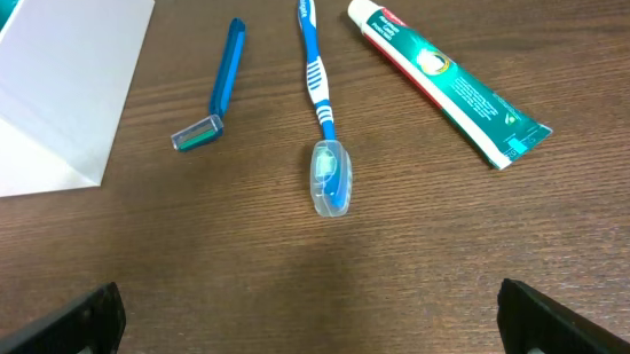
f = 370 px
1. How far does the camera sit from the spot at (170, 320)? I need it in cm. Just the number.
18.8
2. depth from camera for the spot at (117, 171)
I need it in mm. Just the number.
241
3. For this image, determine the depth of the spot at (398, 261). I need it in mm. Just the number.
182
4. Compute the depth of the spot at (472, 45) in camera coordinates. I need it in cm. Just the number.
23.9
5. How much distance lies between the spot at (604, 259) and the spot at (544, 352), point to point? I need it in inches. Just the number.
4.6
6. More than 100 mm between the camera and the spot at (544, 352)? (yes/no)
no
